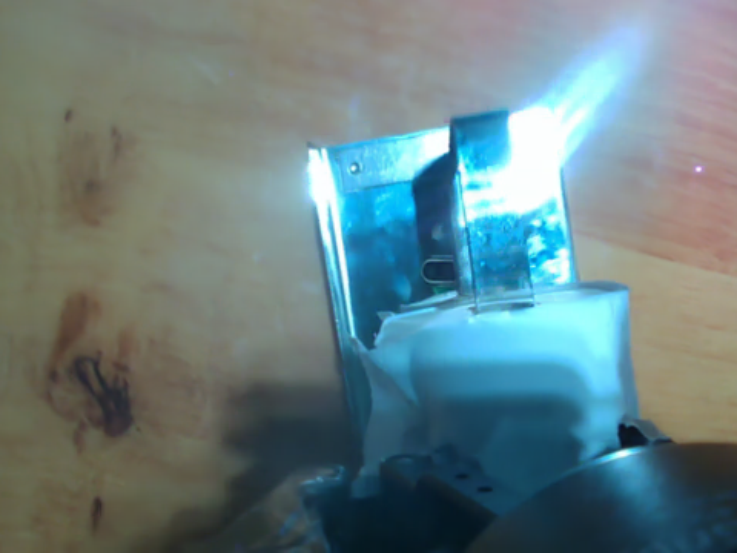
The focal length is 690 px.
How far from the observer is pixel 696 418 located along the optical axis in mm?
291

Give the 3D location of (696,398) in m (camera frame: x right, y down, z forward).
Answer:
(0.140, 0.052, 0.292)

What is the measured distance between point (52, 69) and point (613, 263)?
24.4cm

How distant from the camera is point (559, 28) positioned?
0.962 feet

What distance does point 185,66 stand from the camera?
0.290m

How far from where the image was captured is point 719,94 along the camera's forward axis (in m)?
0.294

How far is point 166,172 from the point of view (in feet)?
0.948

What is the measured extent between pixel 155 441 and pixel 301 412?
59 mm

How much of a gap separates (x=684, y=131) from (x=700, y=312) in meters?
0.078

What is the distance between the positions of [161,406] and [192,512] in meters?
0.045

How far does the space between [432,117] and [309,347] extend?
0.109 metres

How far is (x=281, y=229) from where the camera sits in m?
0.289

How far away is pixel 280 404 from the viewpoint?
0.946ft

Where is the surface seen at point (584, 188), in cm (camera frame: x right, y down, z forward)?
(9.2, -3.8, 29.2)

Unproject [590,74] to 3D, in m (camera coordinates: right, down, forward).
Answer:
(0.094, -0.086, 0.293)

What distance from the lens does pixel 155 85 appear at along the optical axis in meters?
0.290

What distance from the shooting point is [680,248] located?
0.292m

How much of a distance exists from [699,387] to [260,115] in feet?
0.716
